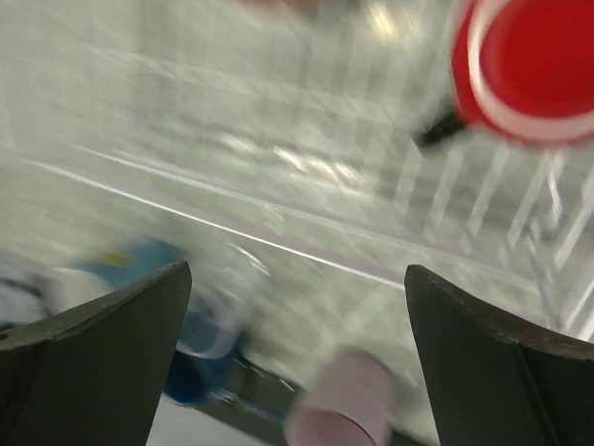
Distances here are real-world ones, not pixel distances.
Query: What distance is there between point column 67, row 198 and point column 169, row 138?
Result: 199 mm
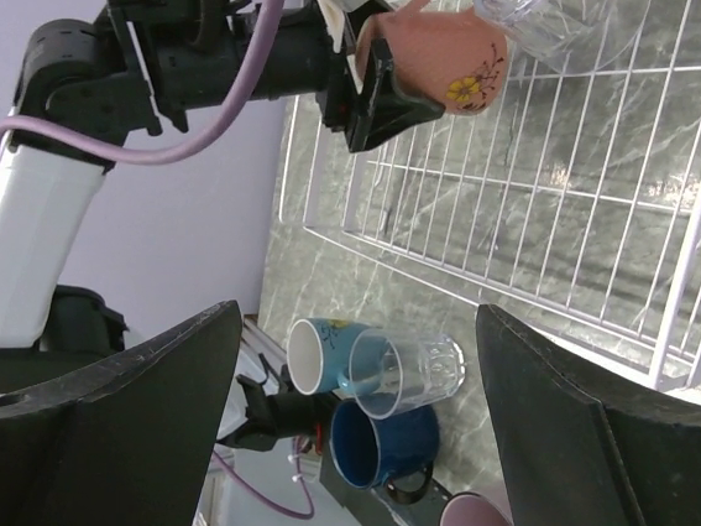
Query: What distance is there between point column 696, row 319 and point column 3, row 407?
Result: 370 mm
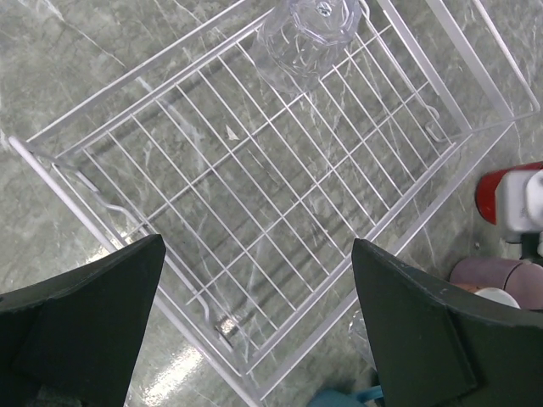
Query: What distance is there between point column 310, row 221 and point column 222, row 113?
Result: 165 mm
